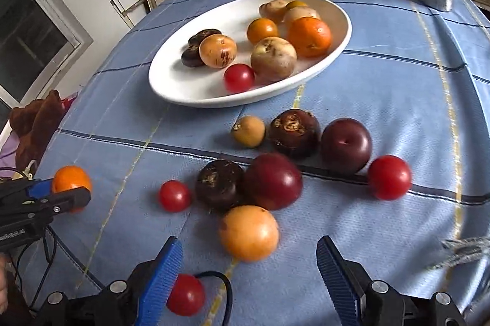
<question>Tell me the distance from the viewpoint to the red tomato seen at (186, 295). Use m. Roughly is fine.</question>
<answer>~0.14 metres</answer>
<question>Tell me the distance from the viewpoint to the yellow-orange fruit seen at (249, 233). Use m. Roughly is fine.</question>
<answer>~0.14 metres</answer>
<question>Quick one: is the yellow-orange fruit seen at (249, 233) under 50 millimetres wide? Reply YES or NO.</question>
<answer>YES</answer>
